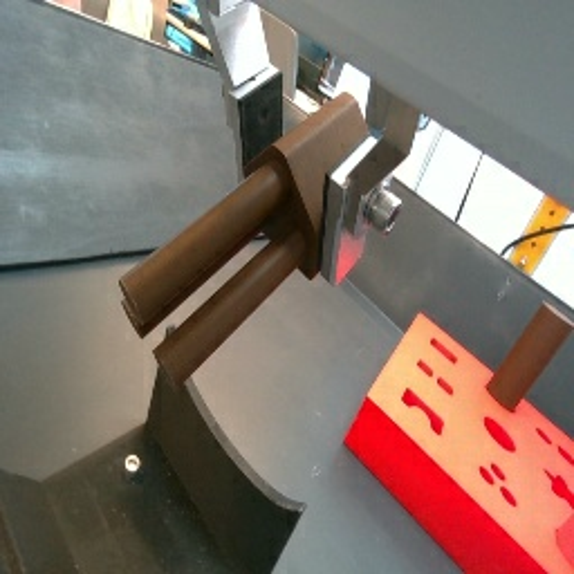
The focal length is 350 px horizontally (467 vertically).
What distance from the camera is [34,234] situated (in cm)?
32.1

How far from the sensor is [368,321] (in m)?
0.537

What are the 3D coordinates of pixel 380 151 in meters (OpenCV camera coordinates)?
(0.031, -0.032, 0.108)

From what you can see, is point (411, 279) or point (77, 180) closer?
point (77, 180)

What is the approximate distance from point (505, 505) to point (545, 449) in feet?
0.471

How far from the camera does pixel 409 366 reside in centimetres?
38.5

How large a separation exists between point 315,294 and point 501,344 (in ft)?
0.881

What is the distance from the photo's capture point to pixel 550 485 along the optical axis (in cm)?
34.4

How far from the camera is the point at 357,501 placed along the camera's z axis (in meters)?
0.300

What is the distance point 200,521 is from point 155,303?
0.168 m

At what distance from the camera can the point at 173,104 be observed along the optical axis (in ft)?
1.535

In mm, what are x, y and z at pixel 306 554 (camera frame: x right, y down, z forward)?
(18, 144, 249)

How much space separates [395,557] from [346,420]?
0.349ft

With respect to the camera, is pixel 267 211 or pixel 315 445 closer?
pixel 267 211

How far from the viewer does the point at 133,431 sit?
0.248 metres

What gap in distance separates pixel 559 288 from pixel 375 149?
0.544m

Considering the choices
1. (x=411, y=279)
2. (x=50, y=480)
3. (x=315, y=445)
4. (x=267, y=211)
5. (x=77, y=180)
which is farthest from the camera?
(x=411, y=279)

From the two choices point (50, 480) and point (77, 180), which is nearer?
point (50, 480)

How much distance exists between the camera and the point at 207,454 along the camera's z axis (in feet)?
0.713

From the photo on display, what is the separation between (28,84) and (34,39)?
39mm

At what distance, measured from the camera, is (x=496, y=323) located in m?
0.496

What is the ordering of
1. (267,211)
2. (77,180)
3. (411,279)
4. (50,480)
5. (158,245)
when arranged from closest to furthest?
1. (267,211)
2. (50,480)
3. (77,180)
4. (158,245)
5. (411,279)

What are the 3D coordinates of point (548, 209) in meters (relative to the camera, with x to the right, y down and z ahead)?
(0.387, -0.084, 0.501)
